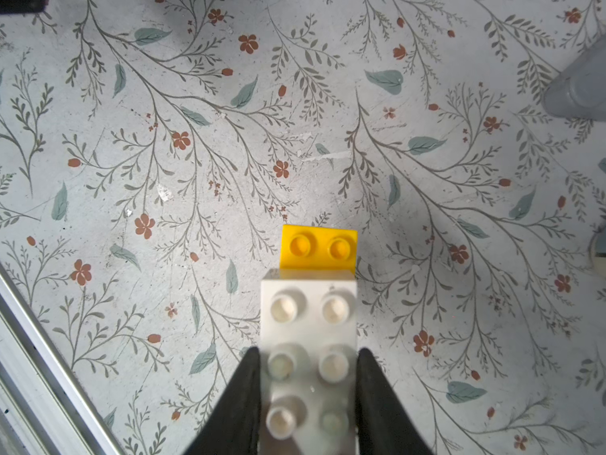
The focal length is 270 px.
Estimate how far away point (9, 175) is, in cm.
22.7
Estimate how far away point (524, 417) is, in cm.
22.5
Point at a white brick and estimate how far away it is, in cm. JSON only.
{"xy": [309, 307], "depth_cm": 8.3}
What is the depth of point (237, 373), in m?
0.080
